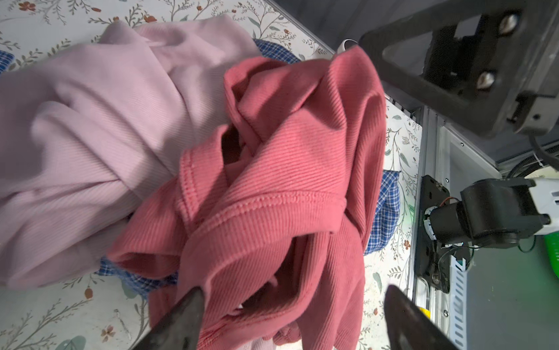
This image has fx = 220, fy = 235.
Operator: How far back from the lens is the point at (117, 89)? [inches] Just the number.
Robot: 5.7
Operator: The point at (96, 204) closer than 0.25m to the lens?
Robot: Yes
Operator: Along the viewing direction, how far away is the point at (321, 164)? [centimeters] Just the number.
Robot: 11.8
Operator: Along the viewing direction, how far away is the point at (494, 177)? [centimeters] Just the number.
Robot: 58.4
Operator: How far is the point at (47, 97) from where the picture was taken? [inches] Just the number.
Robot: 5.5
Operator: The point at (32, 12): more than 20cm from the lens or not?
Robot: Yes
